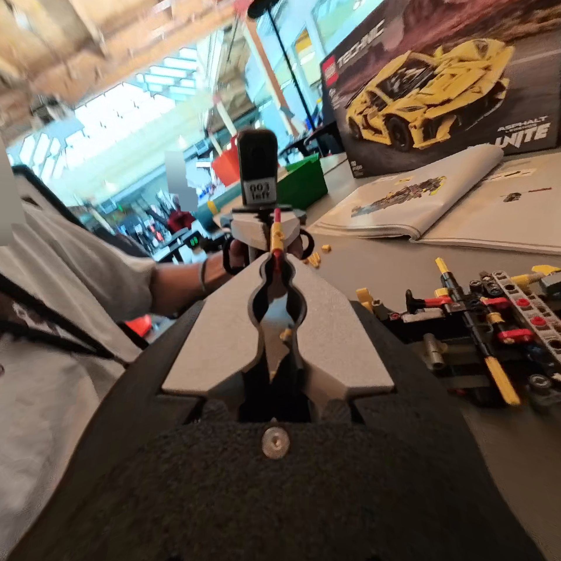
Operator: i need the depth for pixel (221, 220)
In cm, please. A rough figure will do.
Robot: 23 centimetres
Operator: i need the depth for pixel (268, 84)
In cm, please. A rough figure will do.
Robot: 460 centimetres
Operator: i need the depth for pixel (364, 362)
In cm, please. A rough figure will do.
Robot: 7 centimetres
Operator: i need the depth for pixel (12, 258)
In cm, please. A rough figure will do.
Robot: 24 centimetres
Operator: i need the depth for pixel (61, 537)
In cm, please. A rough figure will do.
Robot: 4 centimetres
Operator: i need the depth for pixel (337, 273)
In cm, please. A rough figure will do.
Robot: 33 centimetres
